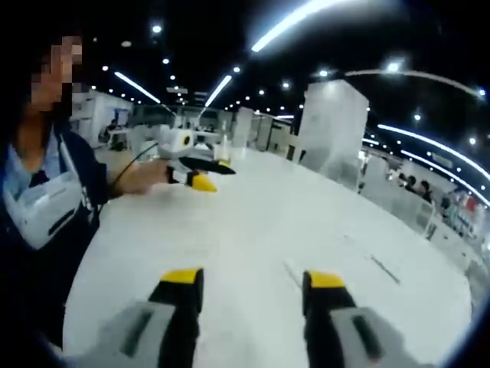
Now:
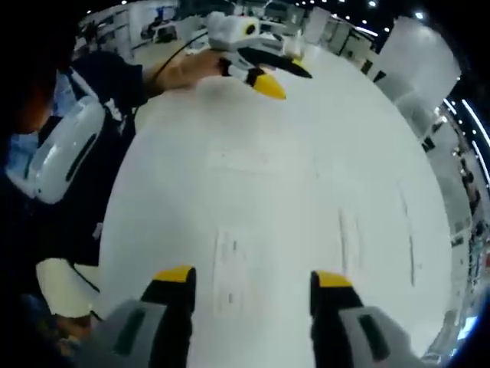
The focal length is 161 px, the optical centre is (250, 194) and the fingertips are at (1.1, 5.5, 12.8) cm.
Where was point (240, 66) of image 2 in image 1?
[181, 170]
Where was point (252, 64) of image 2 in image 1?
[190, 168]
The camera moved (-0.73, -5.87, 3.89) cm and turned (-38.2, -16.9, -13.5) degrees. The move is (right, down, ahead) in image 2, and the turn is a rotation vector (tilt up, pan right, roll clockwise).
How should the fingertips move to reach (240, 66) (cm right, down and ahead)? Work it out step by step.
In image 1: (181, 170)
Lens distortion: too large to triangulate
Depth ≈ 17.7 cm
Right of the camera ≈ -1.3 cm
Down from the camera ≈ -18.4 cm
Offset = (right, down, depth) − fingertips = (-1.3, -18.4, 17.7) − (1.1, 5.5, 12.8) = (-2.4, -23.9, 4.9) cm
If I closed now, would that point be between the fingertips? no
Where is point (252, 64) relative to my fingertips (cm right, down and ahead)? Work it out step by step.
In image 1: (190, 168)
Lens distortion: too large to triangulate
Depth ≈ 18.5 cm
Right of the camera ≈ 0.3 cm
Down from the camera ≈ -19.7 cm
Offset = (right, down, depth) − fingertips = (0.3, -19.7, 18.5) − (1.1, 5.5, 12.8) = (-0.8, -25.2, 5.7) cm
If I closed now, would that point be between the fingertips? no
